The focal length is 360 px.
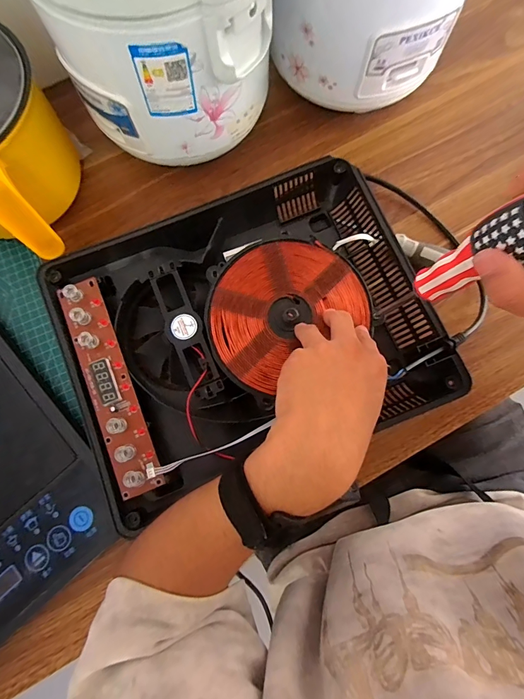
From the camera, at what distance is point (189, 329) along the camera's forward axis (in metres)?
0.355

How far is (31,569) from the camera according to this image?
0.341 metres

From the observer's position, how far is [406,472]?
520 millimetres

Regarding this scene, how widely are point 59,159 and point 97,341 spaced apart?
212mm

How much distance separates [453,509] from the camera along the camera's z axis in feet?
1.303

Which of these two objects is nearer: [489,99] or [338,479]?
[338,479]

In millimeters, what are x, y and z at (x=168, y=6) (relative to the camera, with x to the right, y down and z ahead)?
(-67, -245, 260)

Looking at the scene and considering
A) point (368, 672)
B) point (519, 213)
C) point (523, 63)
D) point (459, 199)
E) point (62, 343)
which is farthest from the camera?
point (523, 63)

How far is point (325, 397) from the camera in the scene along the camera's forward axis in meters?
0.223

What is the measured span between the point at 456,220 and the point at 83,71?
1.322 feet

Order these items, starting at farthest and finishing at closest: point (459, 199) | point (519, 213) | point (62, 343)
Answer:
1. point (459, 199)
2. point (62, 343)
3. point (519, 213)

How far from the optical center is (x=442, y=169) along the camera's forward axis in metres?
0.437

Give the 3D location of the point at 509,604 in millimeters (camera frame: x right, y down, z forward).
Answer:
(172, 178, 253)

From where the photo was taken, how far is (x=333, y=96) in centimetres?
40.8

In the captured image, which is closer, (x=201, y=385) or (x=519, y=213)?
(x=519, y=213)

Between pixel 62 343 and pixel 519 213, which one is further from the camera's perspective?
pixel 62 343

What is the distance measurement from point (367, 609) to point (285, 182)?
389mm

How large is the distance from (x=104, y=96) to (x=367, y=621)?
1.581 feet

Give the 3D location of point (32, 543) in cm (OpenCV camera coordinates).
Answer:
(-21.8, 18.4, 34.5)

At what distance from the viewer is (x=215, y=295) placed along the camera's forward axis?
0.352 meters

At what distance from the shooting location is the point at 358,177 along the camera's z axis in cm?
37.4

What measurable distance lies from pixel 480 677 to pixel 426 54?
52.1cm

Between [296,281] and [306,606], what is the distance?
0.289 metres
